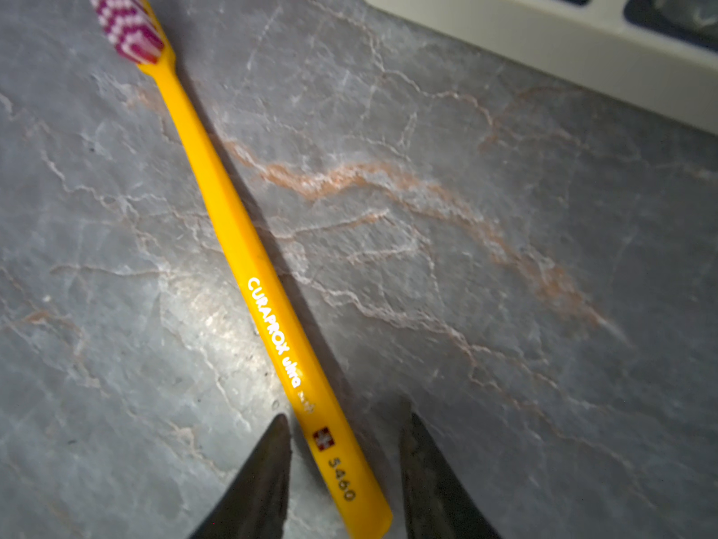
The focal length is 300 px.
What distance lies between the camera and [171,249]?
101 mm

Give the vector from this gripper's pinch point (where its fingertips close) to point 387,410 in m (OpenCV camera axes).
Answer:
(0.014, -0.006, 0.003)

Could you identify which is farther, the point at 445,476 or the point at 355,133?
the point at 355,133

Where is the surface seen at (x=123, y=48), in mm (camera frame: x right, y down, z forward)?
(-71, -62, 85)

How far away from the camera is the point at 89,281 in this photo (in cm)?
10.4

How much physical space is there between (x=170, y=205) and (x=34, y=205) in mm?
54

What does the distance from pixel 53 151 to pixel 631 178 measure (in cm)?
19.3

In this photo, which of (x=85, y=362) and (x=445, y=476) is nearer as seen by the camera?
(x=445, y=476)

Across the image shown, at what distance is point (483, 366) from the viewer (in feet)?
0.320

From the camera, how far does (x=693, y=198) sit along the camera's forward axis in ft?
0.304

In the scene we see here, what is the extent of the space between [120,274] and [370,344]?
91 millimetres

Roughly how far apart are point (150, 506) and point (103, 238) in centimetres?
9.1

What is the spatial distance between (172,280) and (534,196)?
12.1cm

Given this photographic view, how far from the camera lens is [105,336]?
0.341 ft

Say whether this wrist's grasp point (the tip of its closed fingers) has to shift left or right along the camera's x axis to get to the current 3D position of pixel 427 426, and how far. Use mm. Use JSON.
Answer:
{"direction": "right", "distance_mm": 27}

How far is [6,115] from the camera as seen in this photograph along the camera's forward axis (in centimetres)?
10.3

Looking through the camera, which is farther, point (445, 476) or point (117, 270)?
point (117, 270)

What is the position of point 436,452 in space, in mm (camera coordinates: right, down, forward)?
(20, 45, 82)

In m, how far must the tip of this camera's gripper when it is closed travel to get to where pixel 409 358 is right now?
0.030

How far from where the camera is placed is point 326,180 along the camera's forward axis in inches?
3.85

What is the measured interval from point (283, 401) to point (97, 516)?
3.22 inches

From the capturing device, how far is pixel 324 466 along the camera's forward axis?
90 millimetres

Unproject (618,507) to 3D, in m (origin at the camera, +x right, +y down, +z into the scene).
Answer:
(0.078, 0.067, 0.097)

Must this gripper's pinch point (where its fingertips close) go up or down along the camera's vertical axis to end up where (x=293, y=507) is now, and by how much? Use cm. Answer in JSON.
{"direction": "down", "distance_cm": 2.6}

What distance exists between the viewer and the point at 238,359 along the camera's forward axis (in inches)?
4.00
